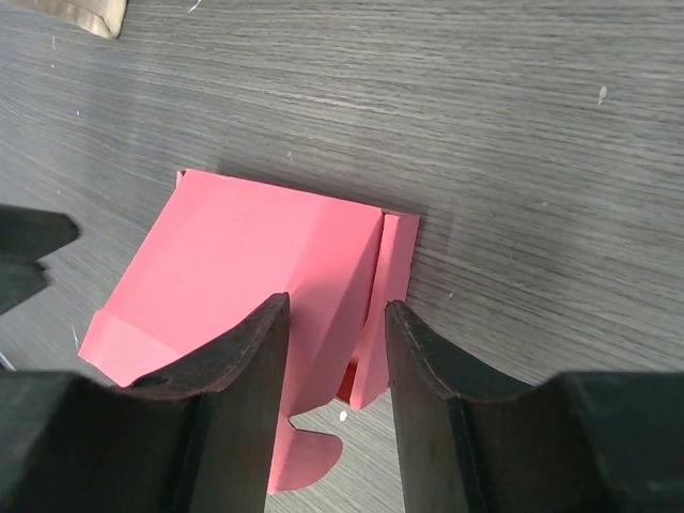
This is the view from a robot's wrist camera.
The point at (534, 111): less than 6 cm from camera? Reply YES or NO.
NO.
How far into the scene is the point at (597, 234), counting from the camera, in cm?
Approximately 13.8 cm.
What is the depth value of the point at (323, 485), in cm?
Approximately 21.5 cm.
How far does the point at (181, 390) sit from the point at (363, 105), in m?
Approximately 0.149 m.
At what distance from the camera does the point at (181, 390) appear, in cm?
Approximately 6.6 cm.
